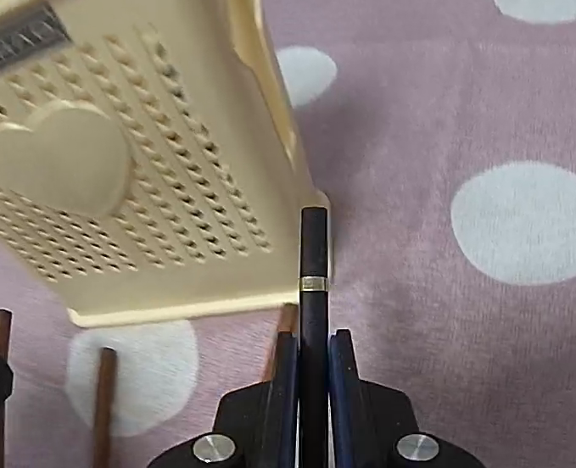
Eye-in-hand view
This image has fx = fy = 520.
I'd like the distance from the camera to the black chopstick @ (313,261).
Close to 13.1 centimeters.
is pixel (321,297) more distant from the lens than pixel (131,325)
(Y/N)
N
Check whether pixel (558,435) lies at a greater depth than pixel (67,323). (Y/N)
N
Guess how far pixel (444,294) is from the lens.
Depth: 19.6 centimeters.
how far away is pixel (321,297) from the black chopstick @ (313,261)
Straight line: 0.9 centimeters.
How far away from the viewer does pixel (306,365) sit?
It's roughly 11.8 centimeters from the lens.
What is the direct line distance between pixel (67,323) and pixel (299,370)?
Around 17.1 centimeters, point to point.
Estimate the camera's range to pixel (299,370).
11.7 centimeters.
